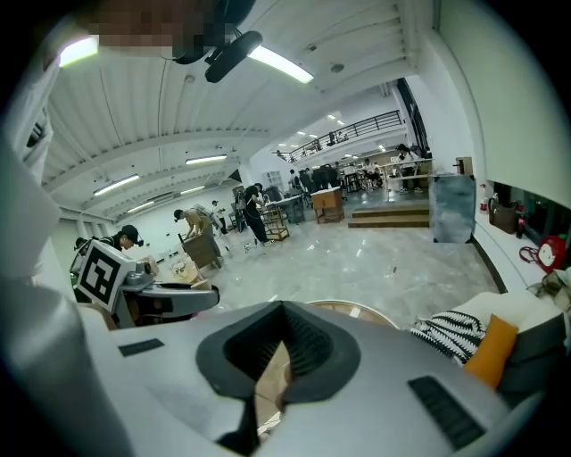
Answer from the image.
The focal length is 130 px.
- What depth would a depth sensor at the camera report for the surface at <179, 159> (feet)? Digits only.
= 9.1
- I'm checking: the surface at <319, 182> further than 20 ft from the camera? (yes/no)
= No
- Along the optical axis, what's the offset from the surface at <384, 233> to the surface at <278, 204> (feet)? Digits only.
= 6.7
